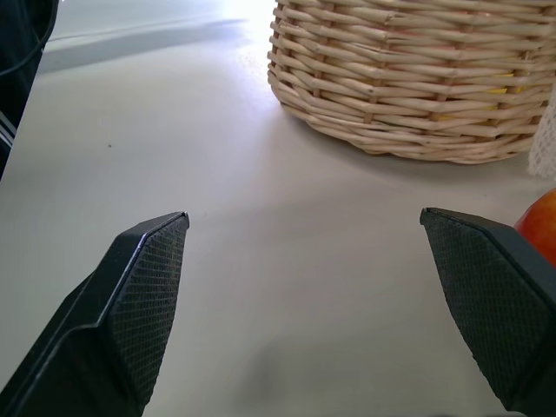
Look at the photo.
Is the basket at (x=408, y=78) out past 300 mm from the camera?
No.

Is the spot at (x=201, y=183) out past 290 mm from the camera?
No.

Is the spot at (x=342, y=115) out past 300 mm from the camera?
No.

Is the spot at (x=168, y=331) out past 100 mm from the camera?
No.

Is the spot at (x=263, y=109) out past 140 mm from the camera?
Yes.

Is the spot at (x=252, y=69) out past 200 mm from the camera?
Yes.

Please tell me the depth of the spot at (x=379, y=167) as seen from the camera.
Approximately 210 mm.

